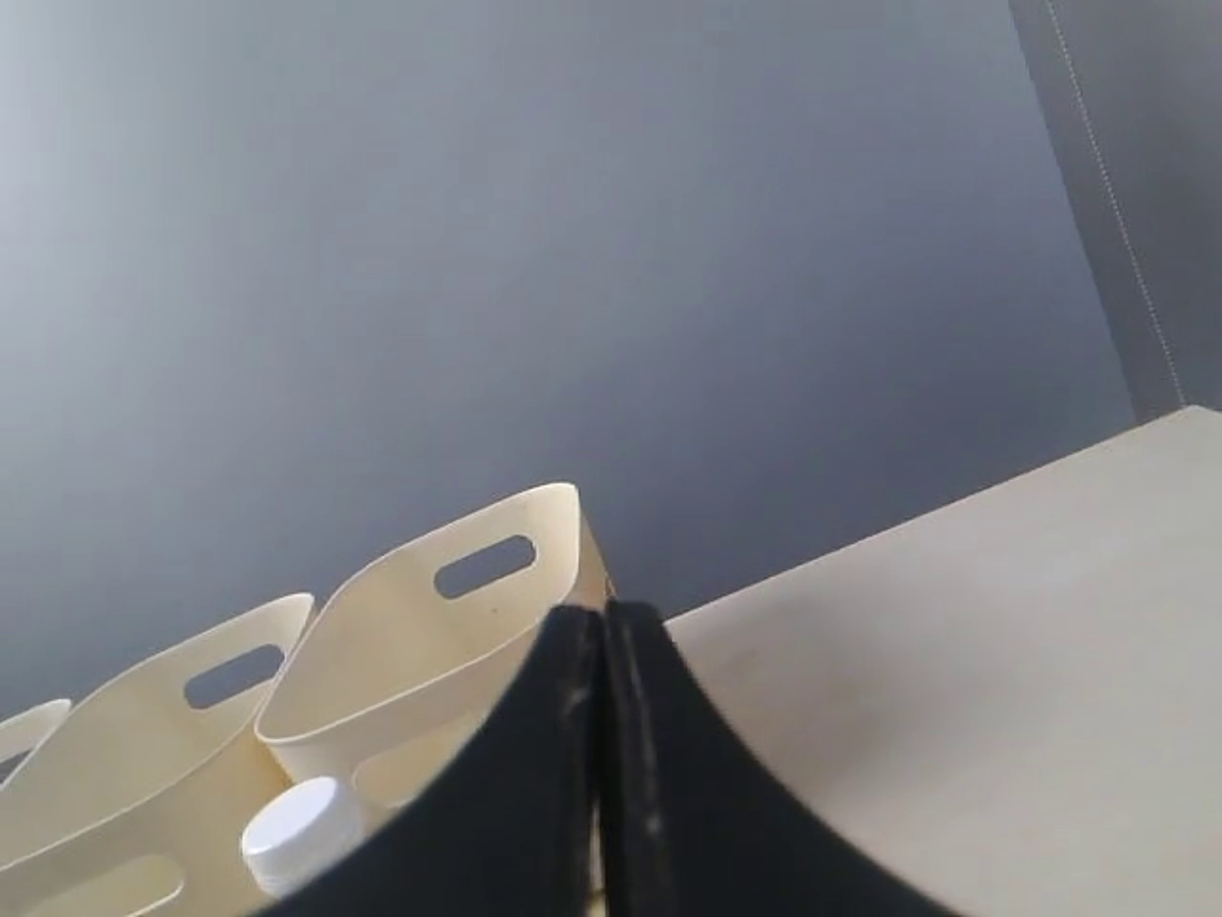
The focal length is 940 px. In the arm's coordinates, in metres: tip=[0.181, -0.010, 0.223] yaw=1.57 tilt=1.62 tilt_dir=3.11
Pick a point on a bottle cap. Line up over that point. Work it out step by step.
Bottle cap: at (302, 833)
Going straight down, the gripper lands: below the picture
Offset right in the picture ≈ -0.164 m
Offset up in the picture ≈ 0.169 m
Picture right, in the arm's axes = (cos(yaw), sin(yaw)) = (cos(1.57), sin(1.57)) = (0.001, 1.000)
Picture up, in the arm's axes = (-sin(yaw), cos(yaw)) = (-1.000, 0.001)
Move = offset right × picture right + offset up × picture up = -0.164 × (0.001, 1.000) + 0.169 × (-1.000, 0.001) = (-0.169, -0.164) m
Target = tip + move = (0.181, -0.010) + (-0.169, -0.164) = (0.012, -0.174) m
Length of the move = √((-0.169)² + (-0.164)²) = 0.235 m
Lined up to begin with (within 0.02 m)? 0.235 ≥ 0.02, so no
